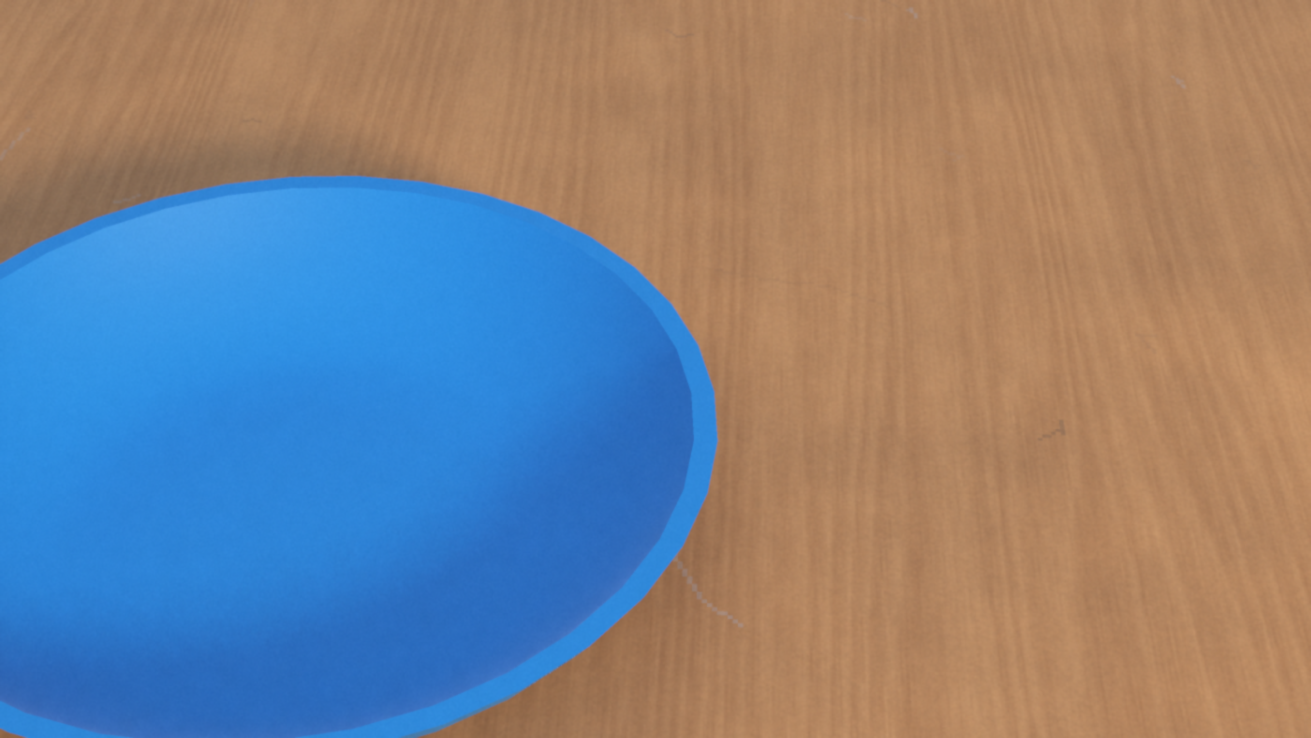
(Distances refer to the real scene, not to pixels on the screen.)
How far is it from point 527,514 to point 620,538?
19mm

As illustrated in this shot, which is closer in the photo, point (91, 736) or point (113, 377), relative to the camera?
point (91, 736)

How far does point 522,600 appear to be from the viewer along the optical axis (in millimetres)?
260

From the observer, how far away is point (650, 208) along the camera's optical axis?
33.5 centimetres

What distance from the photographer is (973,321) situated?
0.312 metres

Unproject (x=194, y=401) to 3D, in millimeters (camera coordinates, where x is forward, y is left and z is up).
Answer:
(292, 65, -5)

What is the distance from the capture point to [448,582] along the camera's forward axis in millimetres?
264

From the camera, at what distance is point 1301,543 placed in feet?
0.904

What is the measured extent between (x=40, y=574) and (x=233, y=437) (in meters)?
0.034

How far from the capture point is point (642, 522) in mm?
258

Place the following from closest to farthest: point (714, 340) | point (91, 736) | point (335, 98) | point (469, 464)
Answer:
1. point (91, 736)
2. point (469, 464)
3. point (714, 340)
4. point (335, 98)

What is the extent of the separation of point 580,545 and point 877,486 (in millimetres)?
45

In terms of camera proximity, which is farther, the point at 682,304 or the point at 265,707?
the point at 682,304

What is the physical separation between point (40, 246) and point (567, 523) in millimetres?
87

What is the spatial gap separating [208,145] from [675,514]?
13.9 cm

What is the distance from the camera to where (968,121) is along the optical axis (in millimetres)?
355

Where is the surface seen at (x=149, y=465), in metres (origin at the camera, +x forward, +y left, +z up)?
(0.282, 0.069, -0.013)

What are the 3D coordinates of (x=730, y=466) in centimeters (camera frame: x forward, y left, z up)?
(28.7, -1.1, -1.4)

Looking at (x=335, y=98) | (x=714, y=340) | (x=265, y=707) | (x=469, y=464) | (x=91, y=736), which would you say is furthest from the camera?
(x=335, y=98)

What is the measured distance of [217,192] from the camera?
30.2 cm

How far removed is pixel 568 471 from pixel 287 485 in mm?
38

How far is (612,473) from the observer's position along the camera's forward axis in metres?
0.272
